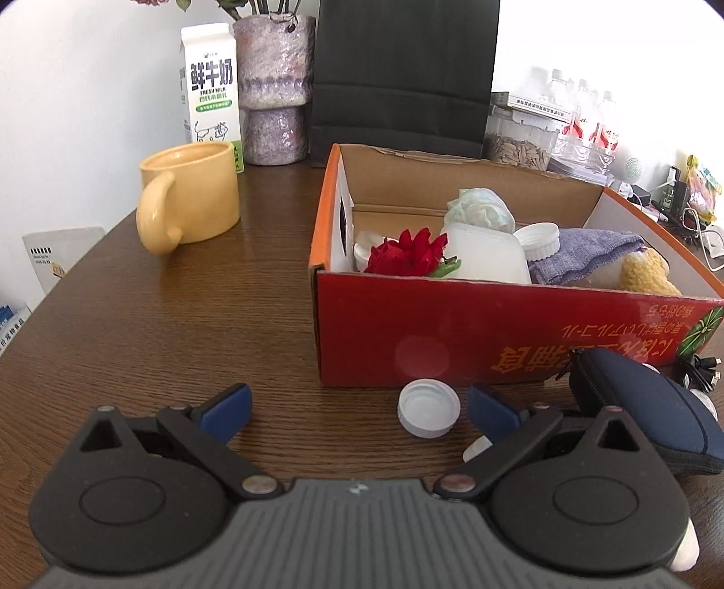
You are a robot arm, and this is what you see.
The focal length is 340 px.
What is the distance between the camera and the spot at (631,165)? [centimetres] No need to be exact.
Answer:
46
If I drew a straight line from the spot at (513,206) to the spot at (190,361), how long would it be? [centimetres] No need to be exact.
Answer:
34
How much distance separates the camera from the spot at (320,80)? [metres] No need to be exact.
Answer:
0.39
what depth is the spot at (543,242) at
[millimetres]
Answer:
220
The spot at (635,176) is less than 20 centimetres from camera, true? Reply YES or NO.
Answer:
NO
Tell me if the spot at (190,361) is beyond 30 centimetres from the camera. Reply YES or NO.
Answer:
NO
